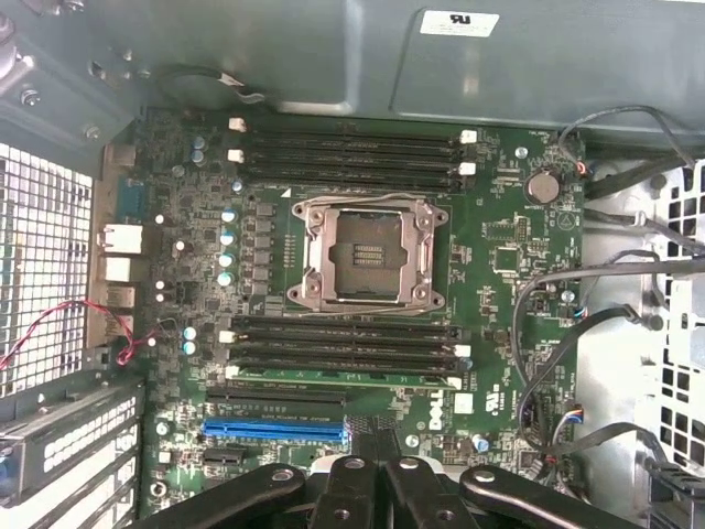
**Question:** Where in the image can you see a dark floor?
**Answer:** No dark floor in view

